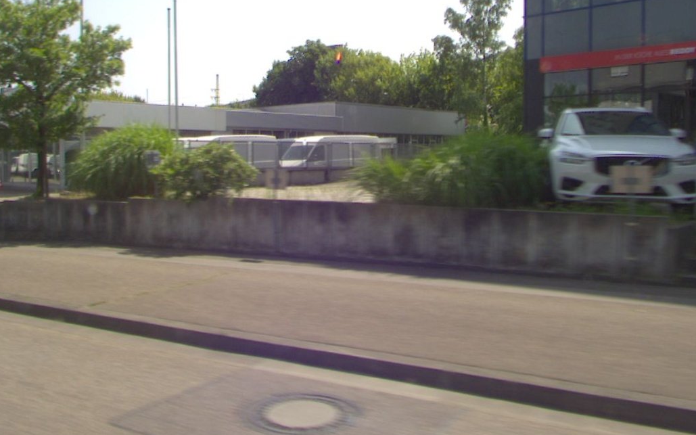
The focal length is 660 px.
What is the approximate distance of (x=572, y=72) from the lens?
20782 mm

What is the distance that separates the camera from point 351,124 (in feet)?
178

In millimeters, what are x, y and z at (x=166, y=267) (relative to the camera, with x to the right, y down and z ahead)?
(-2625, 693, 9441)

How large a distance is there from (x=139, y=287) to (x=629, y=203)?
6.35 m

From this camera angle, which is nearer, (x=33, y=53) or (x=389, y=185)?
(x=389, y=185)

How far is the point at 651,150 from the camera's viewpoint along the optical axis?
896 cm

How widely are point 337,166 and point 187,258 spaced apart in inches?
525

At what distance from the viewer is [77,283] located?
816 centimetres

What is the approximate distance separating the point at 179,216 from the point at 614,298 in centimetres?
726

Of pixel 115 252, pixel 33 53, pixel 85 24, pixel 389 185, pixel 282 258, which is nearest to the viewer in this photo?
pixel 389 185

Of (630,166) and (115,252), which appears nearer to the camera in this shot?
(630,166)

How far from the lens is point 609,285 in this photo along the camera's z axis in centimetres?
803

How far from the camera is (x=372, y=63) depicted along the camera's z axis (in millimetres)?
77868

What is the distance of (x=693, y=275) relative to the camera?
799 centimetres

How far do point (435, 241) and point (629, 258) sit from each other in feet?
7.94

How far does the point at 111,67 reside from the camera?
14.1m

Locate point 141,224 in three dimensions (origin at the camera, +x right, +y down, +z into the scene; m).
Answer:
(-3.83, 0.12, 12.09)

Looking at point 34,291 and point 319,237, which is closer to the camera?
point 34,291

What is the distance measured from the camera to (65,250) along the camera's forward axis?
11422 mm

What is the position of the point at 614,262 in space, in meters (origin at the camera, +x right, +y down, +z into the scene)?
(3.18, 0.51, 8.30)

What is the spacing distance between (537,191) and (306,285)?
161 inches

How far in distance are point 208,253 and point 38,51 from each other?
215 inches

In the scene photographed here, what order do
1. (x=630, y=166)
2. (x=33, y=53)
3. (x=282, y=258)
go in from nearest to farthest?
(x=630, y=166) < (x=282, y=258) < (x=33, y=53)
